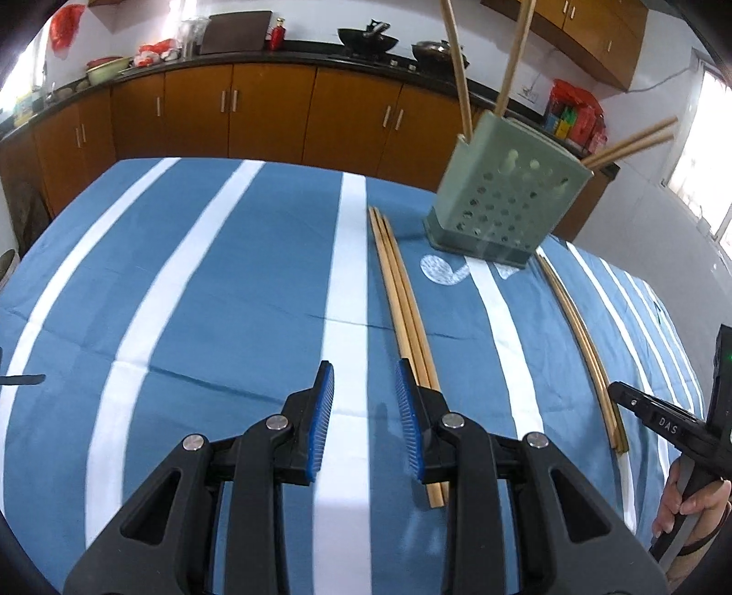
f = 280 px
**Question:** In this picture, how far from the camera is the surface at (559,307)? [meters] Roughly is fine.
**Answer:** 0.26m.

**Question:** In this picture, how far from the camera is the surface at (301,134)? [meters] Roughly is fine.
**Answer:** 1.13m.

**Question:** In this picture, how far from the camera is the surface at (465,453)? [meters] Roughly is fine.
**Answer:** 0.06m.

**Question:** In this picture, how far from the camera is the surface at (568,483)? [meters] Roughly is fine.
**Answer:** 0.05m.

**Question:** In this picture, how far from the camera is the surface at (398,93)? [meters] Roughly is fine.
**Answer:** 1.01m.

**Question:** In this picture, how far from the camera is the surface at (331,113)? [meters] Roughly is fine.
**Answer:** 1.07m.

